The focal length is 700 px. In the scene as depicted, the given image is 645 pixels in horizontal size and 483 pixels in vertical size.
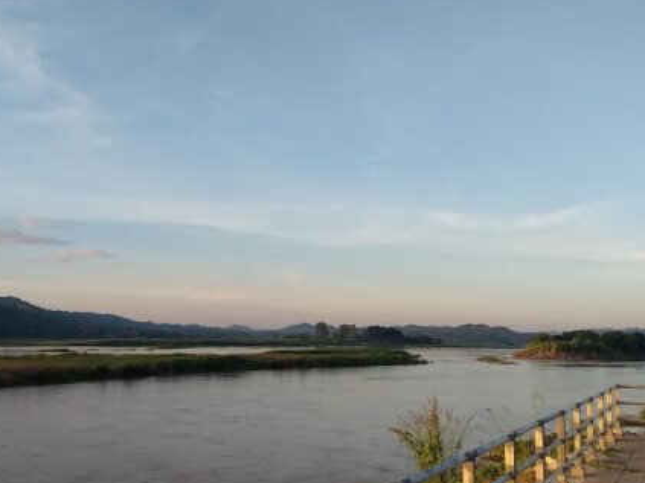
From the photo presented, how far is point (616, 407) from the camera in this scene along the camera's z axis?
17394 millimetres

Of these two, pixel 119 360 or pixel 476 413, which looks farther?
pixel 119 360

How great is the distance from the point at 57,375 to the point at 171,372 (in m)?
13.6

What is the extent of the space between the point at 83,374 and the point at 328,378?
21.8 m

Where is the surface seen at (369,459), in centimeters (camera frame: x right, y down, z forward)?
(160, 746, 2387)

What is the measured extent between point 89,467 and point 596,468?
621 inches

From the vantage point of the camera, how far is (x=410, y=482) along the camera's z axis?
5.24m

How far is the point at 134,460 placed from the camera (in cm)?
2327

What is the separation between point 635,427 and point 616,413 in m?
12.1

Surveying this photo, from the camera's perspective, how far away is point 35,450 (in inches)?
973

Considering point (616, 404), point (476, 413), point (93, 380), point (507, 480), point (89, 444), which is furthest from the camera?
point (93, 380)

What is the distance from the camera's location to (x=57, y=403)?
129 feet

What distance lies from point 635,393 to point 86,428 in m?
33.6

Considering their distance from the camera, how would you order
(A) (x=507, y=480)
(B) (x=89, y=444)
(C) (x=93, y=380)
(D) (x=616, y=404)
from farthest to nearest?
1. (C) (x=93, y=380)
2. (B) (x=89, y=444)
3. (D) (x=616, y=404)
4. (A) (x=507, y=480)

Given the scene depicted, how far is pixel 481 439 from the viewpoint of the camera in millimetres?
26413

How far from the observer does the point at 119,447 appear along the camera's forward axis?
2574 centimetres

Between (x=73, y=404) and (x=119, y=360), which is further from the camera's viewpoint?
(x=119, y=360)

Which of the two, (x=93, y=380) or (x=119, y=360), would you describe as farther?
(x=119, y=360)

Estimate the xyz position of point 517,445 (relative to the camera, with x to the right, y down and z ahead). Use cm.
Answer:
(596, 628, 2169)

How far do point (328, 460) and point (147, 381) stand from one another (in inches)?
1438

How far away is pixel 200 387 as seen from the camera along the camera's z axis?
5193 centimetres

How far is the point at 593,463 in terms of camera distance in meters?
13.7

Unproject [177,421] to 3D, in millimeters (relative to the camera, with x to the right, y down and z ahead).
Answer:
(-6916, 8595, 32847)
